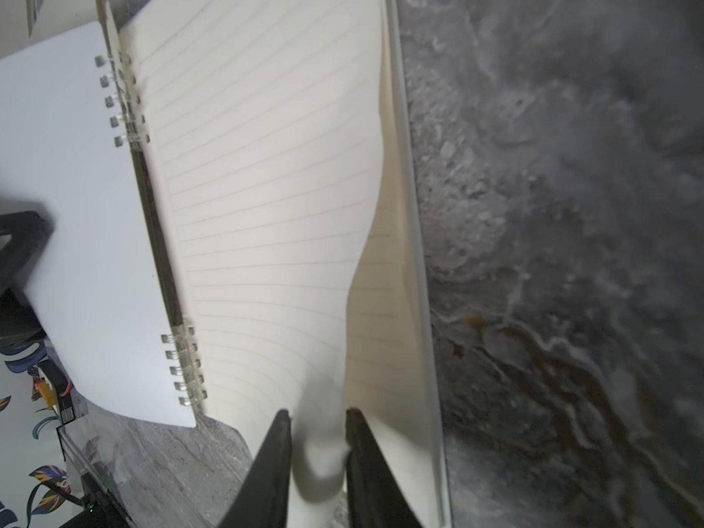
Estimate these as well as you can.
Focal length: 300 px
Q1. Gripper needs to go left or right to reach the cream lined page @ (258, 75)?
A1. left

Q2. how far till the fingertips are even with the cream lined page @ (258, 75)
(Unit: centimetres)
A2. 5.6 centimetres

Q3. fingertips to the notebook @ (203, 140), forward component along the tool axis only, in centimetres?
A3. 7.5 centimetres

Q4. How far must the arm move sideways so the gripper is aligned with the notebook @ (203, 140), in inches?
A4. 2.1 inches left

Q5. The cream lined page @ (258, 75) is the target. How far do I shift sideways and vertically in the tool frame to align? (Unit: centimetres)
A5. 2.3 centimetres left, 9.5 centimetres up

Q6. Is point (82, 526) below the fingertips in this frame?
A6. yes

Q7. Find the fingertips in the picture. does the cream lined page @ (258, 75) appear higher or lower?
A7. higher

